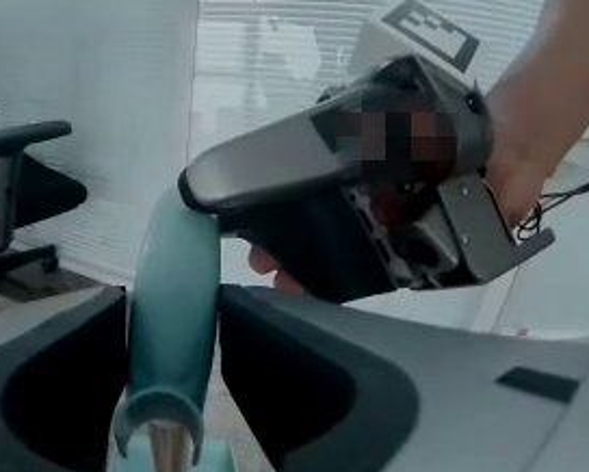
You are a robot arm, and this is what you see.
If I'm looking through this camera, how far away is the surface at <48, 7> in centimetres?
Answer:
Along the camera's viewing axis, the surface at <48, 7> is 70.8cm out.
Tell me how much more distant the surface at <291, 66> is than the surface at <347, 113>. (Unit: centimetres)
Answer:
From the viewpoint, the surface at <291, 66> is farther than the surface at <347, 113> by approximately 70.2cm.
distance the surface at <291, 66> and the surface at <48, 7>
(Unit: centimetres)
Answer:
The actual distance between the surface at <291, 66> and the surface at <48, 7> is close to 88.1cm.
